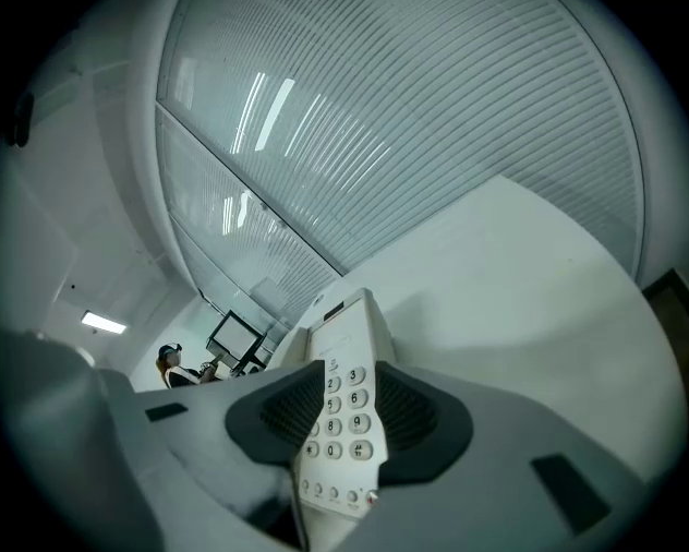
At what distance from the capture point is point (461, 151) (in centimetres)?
27.6

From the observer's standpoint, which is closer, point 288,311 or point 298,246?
point 298,246

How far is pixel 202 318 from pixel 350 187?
15.065 ft

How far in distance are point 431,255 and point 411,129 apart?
310 millimetres

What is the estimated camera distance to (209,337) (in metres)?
1.454

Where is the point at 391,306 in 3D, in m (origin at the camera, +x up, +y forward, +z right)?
(-0.054, 0.284, 0.084)

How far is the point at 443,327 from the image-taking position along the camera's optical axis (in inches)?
6.62

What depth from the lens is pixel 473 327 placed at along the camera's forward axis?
0.444 ft

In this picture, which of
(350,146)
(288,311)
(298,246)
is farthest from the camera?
(288,311)

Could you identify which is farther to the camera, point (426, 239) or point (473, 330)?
point (426, 239)

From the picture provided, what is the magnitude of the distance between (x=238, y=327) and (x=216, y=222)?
116.4 centimetres

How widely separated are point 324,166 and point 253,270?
87.0cm

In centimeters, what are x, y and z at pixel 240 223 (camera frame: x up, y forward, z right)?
(28.2, 77.5, -55.7)

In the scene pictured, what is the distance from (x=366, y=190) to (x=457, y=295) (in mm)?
388

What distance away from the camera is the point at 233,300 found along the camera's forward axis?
1.861 m

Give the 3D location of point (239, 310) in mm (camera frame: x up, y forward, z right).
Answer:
(-479, 2051, -1468)

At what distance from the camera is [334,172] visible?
449 millimetres

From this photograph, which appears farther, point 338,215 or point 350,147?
point 338,215

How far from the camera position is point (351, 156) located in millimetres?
398

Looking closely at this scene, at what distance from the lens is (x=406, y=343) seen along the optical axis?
198 millimetres

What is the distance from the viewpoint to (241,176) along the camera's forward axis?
573mm

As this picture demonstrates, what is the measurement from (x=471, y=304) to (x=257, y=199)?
751 millimetres

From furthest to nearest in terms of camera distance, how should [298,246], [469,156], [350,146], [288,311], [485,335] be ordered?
[288,311], [298,246], [350,146], [469,156], [485,335]
